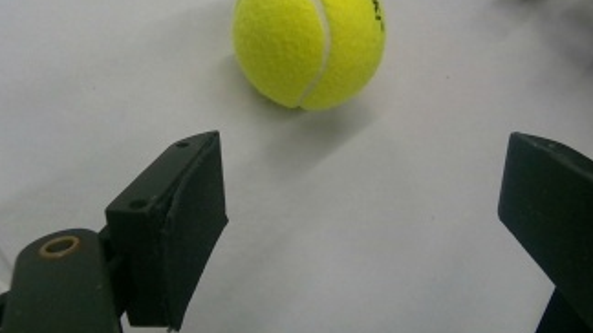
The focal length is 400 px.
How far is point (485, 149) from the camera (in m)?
0.23
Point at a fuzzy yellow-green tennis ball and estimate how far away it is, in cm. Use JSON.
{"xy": [310, 19], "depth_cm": 14.5}
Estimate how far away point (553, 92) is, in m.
0.28
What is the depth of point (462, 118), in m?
0.23
